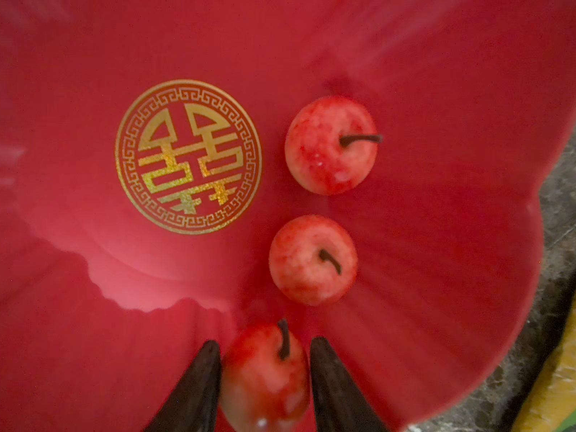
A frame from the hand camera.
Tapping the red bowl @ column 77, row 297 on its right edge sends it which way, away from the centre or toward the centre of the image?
away from the centre
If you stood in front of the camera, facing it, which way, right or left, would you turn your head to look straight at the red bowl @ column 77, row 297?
right
